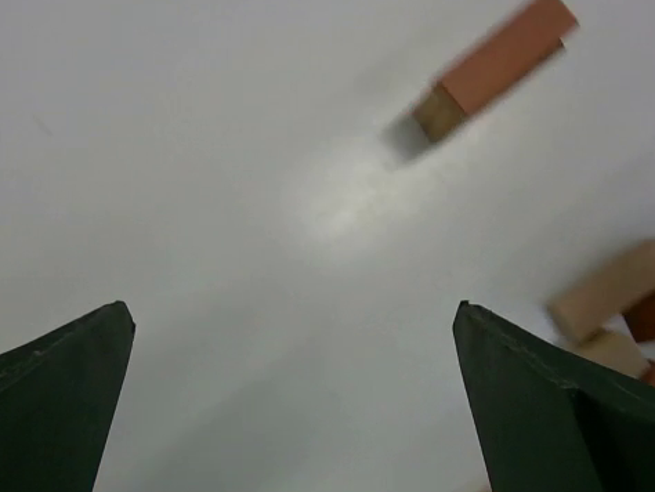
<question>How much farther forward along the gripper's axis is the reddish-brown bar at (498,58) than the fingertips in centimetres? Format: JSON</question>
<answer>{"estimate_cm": 18.9}</answer>
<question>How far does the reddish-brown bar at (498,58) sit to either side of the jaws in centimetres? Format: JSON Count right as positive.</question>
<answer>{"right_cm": 11.0}</answer>
